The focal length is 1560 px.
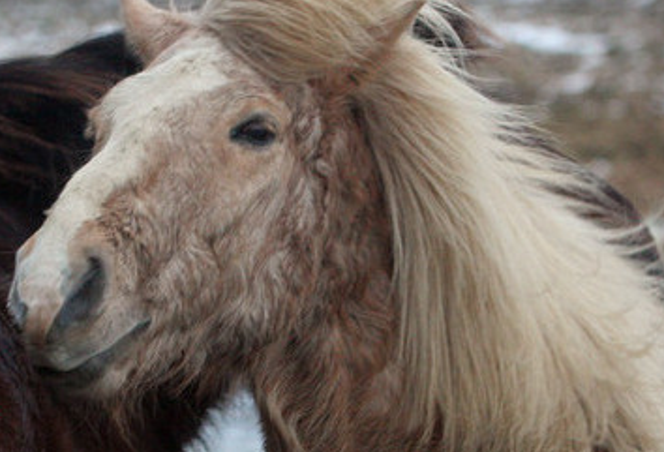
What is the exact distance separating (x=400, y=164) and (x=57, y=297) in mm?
687

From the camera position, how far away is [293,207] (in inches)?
104

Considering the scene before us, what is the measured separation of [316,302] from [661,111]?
66.1 feet

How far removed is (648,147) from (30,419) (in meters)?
18.2

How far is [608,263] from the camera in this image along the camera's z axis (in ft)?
9.70

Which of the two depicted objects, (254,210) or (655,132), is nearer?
(254,210)

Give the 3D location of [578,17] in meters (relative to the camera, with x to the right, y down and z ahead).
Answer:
(4.08, -3.45, 26.41)

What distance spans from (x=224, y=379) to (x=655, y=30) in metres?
24.0

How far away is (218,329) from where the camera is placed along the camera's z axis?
8.53 ft

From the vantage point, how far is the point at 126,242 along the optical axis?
2.45 metres

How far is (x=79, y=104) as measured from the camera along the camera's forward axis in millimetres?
3559

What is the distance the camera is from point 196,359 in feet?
8.55

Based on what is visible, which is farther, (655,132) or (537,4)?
(537,4)

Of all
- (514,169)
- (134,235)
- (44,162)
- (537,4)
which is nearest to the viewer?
(134,235)

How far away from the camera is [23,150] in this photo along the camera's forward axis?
11.2 feet

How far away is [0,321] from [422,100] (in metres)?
0.85

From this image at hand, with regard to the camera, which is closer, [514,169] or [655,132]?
[514,169]

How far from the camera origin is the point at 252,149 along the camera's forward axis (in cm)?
260

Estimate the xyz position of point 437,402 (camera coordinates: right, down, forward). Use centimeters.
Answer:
(18, 31, 273)

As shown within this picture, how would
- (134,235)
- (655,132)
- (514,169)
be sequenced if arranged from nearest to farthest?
(134,235) < (514,169) < (655,132)

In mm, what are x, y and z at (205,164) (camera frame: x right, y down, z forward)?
(-206, -101, 2546)

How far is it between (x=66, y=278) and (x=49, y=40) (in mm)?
19605

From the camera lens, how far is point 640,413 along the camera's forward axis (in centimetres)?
283
